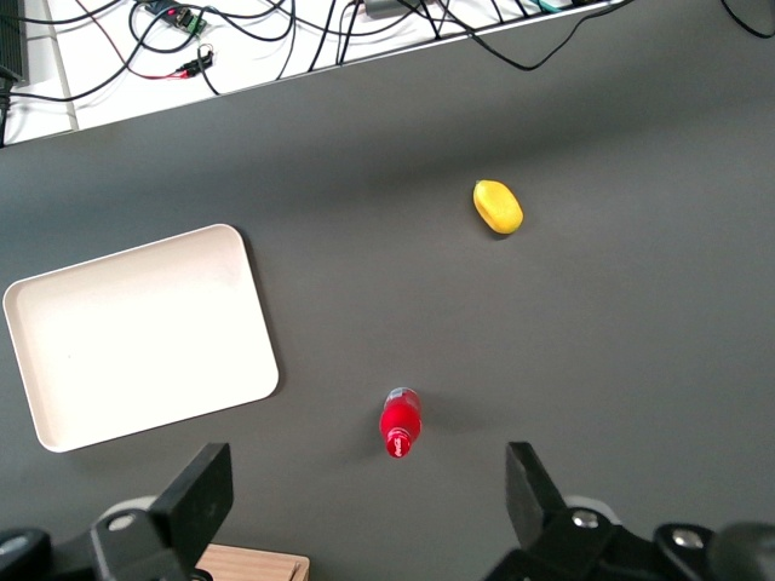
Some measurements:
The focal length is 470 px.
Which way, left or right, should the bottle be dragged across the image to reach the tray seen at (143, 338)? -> left
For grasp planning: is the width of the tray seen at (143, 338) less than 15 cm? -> No.
